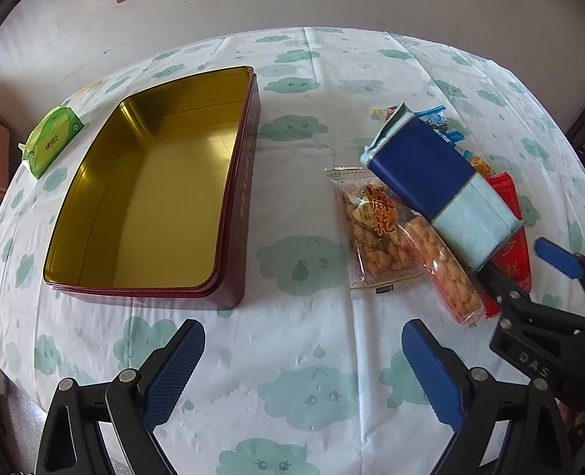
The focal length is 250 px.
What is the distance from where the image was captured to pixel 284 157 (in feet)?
0.72

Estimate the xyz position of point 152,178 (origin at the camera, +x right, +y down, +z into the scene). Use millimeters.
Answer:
(-142, -60, 222)

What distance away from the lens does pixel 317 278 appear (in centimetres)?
16.9

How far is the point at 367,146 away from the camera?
221mm

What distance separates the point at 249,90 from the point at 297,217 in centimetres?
12.7

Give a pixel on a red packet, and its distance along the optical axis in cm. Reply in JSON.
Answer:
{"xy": [515, 260], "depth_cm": 13.8}

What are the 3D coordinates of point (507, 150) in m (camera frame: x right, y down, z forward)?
(0.274, -0.119, 0.222)

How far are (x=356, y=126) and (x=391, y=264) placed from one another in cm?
15.3

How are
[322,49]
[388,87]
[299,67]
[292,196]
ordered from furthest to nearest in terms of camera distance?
[322,49], [299,67], [388,87], [292,196]

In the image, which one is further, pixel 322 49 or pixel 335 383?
pixel 322 49

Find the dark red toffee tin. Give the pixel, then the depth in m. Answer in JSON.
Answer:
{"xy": [240, 178], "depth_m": 0.165}

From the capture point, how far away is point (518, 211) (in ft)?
0.46

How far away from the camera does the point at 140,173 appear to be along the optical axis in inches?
8.98

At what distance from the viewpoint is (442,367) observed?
0.07m

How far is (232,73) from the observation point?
0.23 metres

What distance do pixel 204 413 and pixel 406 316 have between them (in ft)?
0.50

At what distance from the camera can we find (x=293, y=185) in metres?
0.20

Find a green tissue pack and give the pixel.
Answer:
(53, 141)

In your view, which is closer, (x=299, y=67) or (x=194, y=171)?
(x=194, y=171)

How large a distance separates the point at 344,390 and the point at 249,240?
0.408ft
